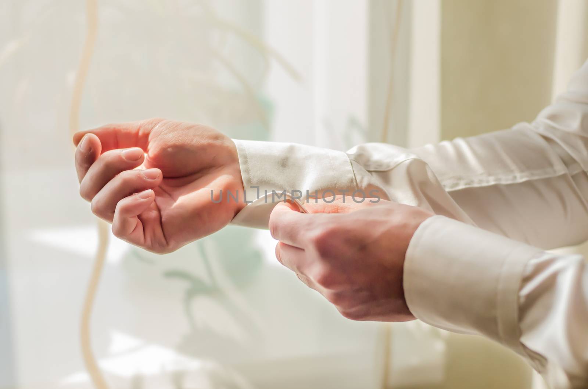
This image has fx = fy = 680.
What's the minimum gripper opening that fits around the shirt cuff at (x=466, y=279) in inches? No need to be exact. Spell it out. Three inches.
